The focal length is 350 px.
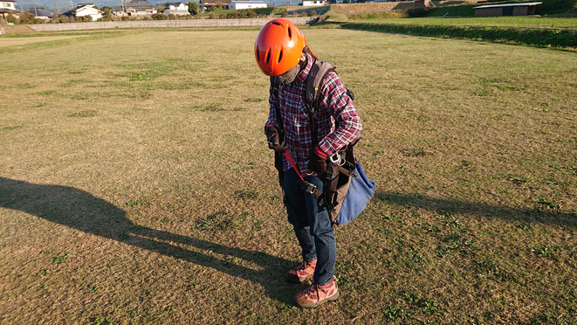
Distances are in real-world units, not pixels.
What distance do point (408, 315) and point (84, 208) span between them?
13.0ft

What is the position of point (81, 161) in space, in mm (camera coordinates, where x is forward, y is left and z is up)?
(6008, 3503, 22)

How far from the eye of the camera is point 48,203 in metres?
4.62

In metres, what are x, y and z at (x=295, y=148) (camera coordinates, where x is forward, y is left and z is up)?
(2.64, -0.05, 0.11)

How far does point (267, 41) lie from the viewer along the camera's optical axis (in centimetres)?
227

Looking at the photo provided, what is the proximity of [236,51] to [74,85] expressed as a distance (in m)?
11.1

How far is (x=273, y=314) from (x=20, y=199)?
159 inches

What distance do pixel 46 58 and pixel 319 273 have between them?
77.9 feet

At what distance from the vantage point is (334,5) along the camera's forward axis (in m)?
74.6

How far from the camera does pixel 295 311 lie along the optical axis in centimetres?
280

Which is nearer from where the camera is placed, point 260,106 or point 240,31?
point 260,106

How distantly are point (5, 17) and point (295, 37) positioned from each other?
96799 mm

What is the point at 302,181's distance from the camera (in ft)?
8.36

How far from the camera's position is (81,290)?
3.07 metres

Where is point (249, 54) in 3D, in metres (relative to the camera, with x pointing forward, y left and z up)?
(20.61, 2.28, 6.26)

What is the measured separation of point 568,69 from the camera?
41.1ft

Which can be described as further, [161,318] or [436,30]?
[436,30]

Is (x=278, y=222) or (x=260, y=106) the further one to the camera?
(x=260, y=106)

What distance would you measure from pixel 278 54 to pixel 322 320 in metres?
1.96

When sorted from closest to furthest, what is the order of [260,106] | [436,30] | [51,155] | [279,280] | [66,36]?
1. [279,280]
2. [51,155]
3. [260,106]
4. [436,30]
5. [66,36]

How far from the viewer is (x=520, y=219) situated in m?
3.88

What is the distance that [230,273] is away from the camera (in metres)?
3.26

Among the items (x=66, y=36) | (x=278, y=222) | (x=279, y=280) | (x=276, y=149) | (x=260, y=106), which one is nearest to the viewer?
(x=276, y=149)
